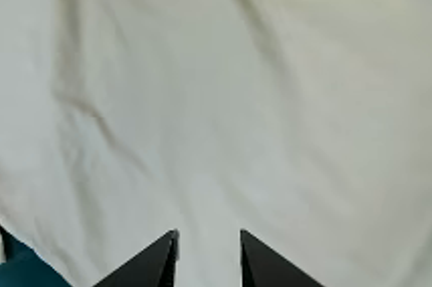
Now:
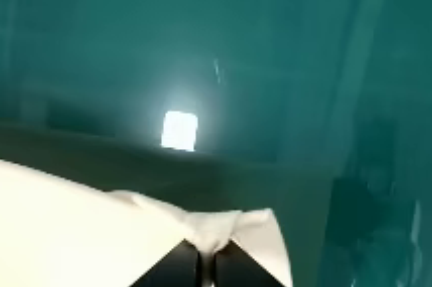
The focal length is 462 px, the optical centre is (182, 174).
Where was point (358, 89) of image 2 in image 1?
out of view
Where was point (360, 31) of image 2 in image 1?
out of view
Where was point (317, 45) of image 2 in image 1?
out of view
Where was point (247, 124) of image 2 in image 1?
out of view
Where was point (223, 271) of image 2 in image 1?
on the gripper
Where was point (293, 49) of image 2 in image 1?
out of view
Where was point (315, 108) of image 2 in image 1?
out of view
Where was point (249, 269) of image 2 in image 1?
on the gripper
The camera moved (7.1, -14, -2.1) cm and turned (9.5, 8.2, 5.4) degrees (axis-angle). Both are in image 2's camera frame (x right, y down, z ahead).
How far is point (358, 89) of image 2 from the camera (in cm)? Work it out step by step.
In image 1: out of view, so can't triangulate
Estimated depth ≈ 28.7 cm
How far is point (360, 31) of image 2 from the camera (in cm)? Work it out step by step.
In image 1: out of view, so can't triangulate
Estimated depth ≈ 28.5 cm
